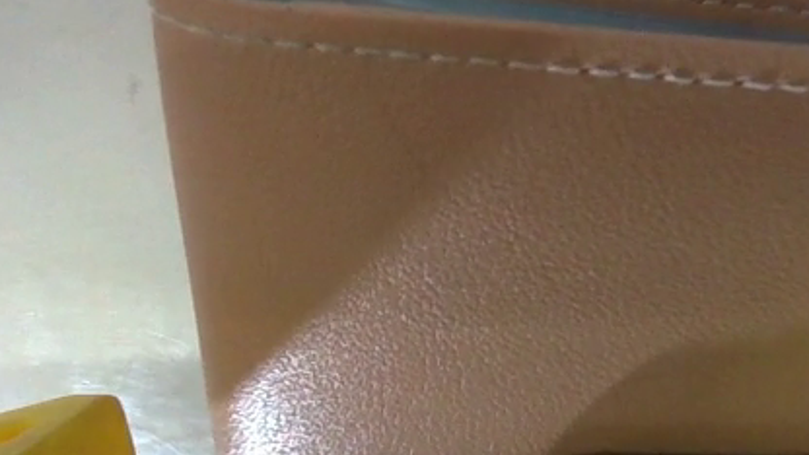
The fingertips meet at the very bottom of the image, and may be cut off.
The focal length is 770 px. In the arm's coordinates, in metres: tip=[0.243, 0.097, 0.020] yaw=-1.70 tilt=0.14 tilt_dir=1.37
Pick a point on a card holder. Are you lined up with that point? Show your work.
Card holder: at (576, 261)
Spot straight below the gripper: (505, 436)
Gap right in the picture ≈ 0.008 m
Gap up in the picture ≈ 0.035 m
Picture right, in the arm's axes = (cos(yaw), sin(yaw)) = (cos(-1.70), sin(-1.70)) = (-0.129, -0.992)
Picture up, in the arm's axes = (-sin(yaw), cos(yaw)) = (0.992, -0.129)
Move = gap right · picture right + gap up · picture up = 0.008 · (-0.129, -0.992) + 0.035 · (0.992, -0.129) = (0.034, -0.012) m
Target = tip + move = (0.243, 0.097) + (0.034, -0.012) = (0.277, 0.085) m
Distance to move = √(0.034² + (-0.012)²) = 0.036 m
Lined up (within 0.02 m)? 0.036 ≥ 0.02, so no
